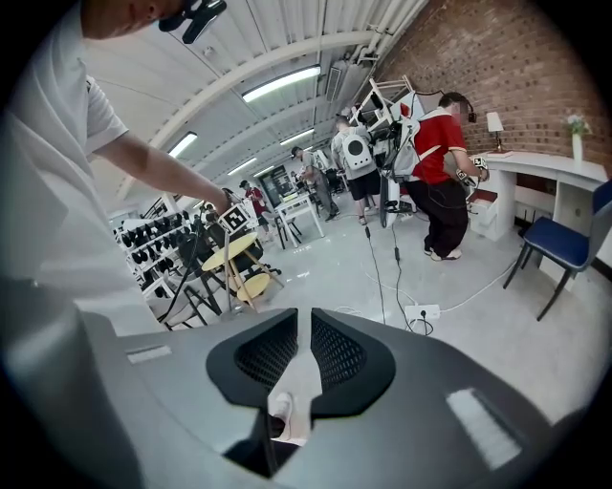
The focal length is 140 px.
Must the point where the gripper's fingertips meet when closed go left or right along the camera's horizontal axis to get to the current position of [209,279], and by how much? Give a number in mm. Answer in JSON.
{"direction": "left", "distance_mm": 955}

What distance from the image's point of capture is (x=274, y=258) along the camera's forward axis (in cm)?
249.6

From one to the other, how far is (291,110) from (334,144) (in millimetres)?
2185

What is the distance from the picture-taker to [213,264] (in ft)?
3.42

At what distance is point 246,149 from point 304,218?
3.02 metres

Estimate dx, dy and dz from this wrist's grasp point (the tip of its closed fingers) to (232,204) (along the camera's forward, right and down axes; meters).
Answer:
(0.296, -0.212, -0.152)

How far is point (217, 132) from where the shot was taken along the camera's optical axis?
246.0cm

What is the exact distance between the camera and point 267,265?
2241 millimetres

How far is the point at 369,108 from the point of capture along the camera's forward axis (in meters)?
1.88

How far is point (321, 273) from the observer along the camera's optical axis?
1572 millimetres

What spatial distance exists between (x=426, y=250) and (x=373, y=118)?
2480mm

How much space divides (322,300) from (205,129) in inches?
140.52

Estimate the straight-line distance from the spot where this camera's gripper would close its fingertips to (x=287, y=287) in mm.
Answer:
1582

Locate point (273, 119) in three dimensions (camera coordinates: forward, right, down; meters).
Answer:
(2.911, -0.776, -2.875)

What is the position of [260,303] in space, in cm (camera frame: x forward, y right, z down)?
(151.6, -51.1, 73.9)

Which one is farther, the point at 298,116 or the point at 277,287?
the point at 298,116

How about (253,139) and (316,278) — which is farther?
(253,139)

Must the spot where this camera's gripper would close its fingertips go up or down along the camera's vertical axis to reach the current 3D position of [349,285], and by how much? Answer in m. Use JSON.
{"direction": "down", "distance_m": 0.374}

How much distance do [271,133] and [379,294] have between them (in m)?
4.91

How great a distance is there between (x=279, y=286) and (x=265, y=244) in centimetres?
197.2

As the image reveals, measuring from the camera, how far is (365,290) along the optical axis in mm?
1108

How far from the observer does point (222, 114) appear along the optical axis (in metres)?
1.98

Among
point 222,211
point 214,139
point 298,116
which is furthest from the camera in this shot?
point 298,116

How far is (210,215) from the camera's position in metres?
1.75

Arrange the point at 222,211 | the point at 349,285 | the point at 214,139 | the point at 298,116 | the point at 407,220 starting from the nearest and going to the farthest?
the point at 222,211 → the point at 349,285 → the point at 407,220 → the point at 214,139 → the point at 298,116

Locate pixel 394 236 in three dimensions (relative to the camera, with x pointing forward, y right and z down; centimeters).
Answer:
(158.8, 106.4, -1.8)
